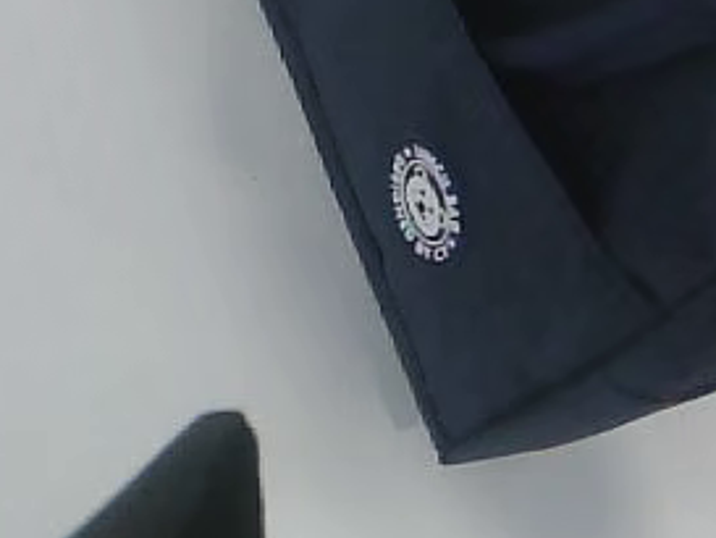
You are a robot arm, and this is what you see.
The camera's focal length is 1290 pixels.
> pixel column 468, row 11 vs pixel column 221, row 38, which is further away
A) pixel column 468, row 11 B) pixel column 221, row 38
B
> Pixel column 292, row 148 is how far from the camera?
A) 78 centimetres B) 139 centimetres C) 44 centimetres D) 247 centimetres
C
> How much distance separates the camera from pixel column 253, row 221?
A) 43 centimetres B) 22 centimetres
A
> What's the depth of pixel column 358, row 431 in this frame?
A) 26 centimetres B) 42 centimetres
B
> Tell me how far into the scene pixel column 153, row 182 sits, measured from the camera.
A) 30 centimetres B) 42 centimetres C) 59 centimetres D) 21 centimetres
B
